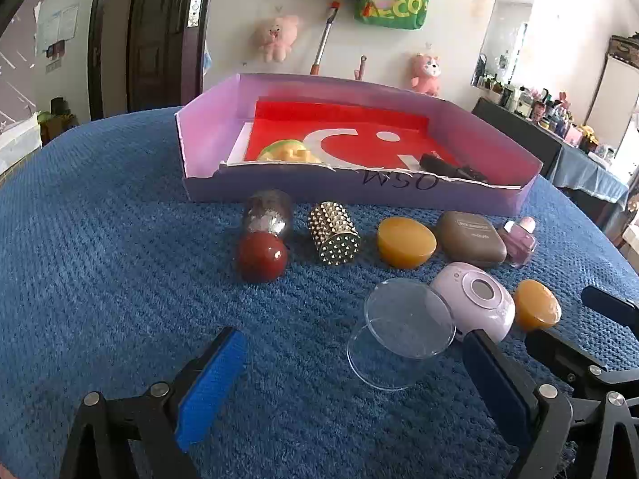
In image coordinates, must the yellow toy move up or down to reach the red-capped bottle? down
Where the purple box at pixel x=355, y=192 currently is, that's where the yellow toy at pixel x=287, y=152 should go; what's the move in the camera's left/right, up/down and forward/back directions? Measure in m. right by 0.045, down by 0.023 and forward by 0.025
With respect to the camera, is the purple box at pixel x=355, y=192 moved farther or closer when it's brought to the red-capped bottle? closer
Is the studded gold cylinder less broad than 0.04 m? True or false? True.
In the image, is the studded gold cylinder up or down from the yellow toy? down
